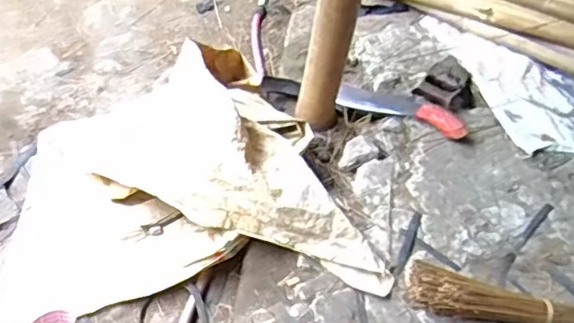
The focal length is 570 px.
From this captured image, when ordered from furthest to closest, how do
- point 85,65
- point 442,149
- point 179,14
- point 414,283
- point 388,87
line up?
point 179,14
point 85,65
point 388,87
point 442,149
point 414,283

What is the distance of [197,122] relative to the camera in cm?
108.5

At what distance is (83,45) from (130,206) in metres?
0.647

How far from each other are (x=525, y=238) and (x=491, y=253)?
0.276 feet

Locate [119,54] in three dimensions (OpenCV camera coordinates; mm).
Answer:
(-464, -296, 1535)

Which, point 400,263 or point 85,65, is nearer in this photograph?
point 400,263

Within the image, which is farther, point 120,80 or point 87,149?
point 120,80

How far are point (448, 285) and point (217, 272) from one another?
0.413 meters

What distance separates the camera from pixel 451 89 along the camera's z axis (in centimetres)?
128.9

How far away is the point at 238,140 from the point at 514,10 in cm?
77.0

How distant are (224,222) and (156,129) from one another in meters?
0.249

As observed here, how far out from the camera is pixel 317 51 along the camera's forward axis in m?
1.147

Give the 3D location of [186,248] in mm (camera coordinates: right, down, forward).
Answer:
(-197, 169, 1089)

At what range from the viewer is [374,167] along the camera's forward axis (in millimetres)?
1170

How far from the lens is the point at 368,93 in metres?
1.352

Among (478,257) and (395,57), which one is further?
(395,57)

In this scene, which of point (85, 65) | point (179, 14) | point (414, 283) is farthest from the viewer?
point (179, 14)

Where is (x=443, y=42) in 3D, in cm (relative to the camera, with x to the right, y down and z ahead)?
(34.8, -27.3, 142.8)

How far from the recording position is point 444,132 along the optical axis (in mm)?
1227

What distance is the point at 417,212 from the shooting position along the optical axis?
1096 mm

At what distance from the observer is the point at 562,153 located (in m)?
1.249

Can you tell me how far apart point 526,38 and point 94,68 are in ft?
3.379

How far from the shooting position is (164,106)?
115.6 centimetres
